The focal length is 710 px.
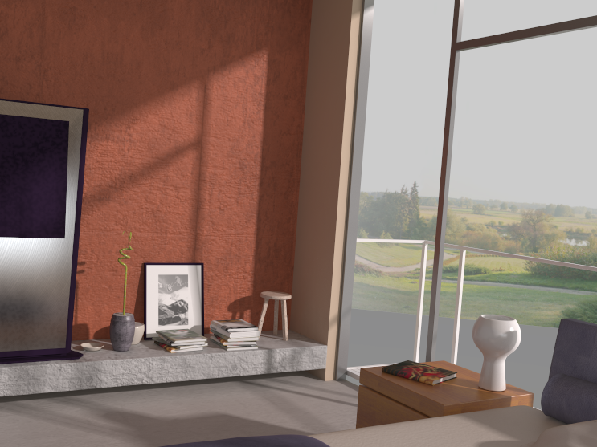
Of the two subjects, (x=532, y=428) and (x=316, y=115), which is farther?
(x=316, y=115)

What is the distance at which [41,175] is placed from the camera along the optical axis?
438cm

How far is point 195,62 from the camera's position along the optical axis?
526cm

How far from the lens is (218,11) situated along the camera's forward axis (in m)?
5.32

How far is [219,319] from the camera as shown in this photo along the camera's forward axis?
553cm

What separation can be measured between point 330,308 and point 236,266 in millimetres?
814

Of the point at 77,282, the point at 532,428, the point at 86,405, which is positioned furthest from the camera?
the point at 77,282

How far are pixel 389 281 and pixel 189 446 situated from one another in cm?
2012

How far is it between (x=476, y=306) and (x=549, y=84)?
7.02 metres

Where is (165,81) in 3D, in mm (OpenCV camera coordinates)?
(-963, -1027, 5155)

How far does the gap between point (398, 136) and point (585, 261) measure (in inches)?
264

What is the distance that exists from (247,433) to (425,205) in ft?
60.0

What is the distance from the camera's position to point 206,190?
17.7 feet

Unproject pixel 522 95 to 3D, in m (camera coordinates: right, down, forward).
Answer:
(6.71, -3.82, 21.26)

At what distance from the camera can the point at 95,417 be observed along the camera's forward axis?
13.9ft

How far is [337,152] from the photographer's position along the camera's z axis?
5.32 meters

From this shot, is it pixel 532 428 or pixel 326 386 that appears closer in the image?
pixel 532 428

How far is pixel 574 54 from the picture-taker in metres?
21.0

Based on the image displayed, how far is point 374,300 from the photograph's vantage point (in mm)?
22245

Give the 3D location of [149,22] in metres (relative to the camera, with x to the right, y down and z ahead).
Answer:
(-1.05, -1.42, 5.06)

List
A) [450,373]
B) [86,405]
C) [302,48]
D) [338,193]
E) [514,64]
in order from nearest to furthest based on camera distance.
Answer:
[450,373]
[86,405]
[338,193]
[302,48]
[514,64]

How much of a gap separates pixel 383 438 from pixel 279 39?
376 centimetres

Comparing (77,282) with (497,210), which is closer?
(77,282)
